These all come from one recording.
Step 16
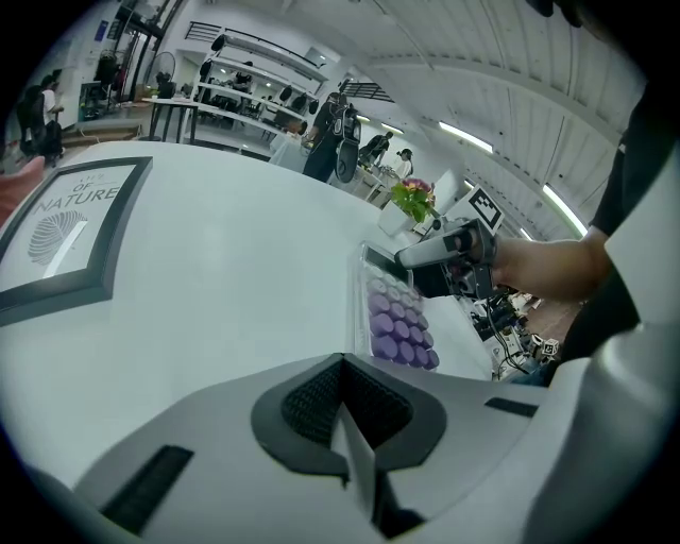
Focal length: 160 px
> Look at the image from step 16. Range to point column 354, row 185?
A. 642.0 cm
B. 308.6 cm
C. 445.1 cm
B
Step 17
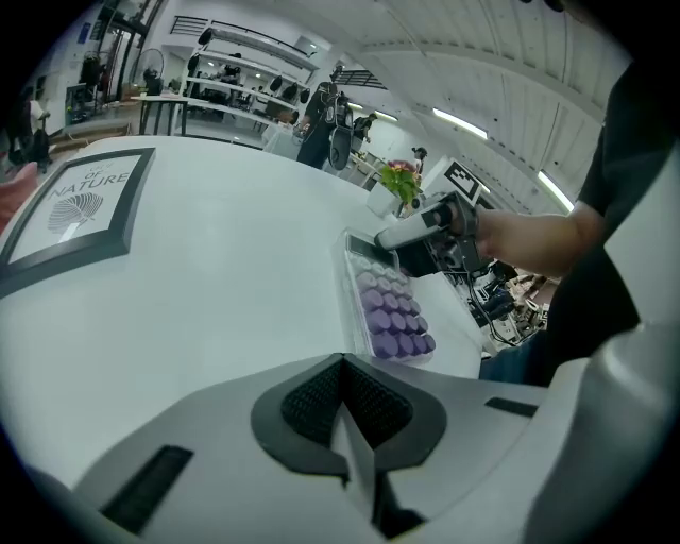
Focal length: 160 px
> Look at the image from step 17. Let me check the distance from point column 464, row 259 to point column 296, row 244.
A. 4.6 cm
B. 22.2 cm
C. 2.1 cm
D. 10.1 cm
B
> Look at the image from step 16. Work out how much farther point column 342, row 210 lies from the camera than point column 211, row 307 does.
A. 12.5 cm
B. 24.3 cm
B
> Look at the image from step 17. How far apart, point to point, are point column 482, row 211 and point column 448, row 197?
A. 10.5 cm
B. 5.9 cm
B
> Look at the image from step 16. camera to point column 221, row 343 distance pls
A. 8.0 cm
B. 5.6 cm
A
